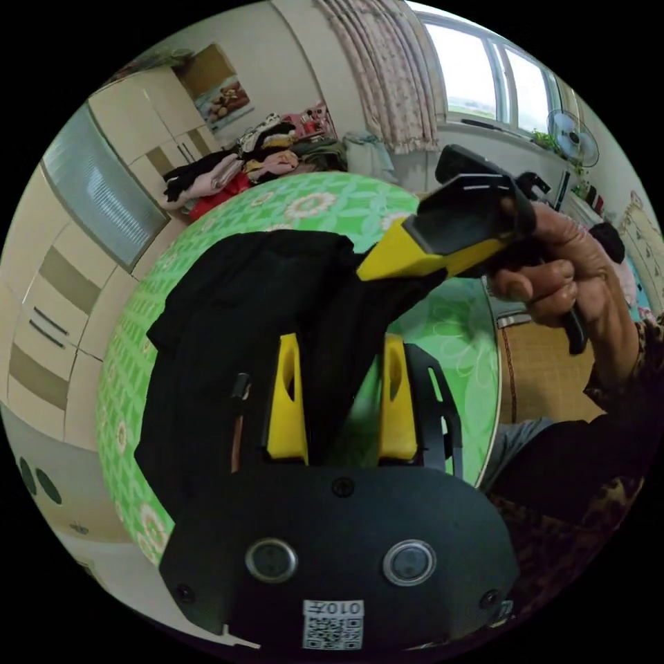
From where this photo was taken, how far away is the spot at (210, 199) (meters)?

0.972 meters.

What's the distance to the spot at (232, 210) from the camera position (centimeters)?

56.2 centimeters.

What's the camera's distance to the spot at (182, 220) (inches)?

45.2 inches.

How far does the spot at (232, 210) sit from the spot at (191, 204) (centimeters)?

87.5 centimeters.

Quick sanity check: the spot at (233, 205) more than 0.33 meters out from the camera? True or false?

True.

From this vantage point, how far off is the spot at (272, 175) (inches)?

51.1 inches.

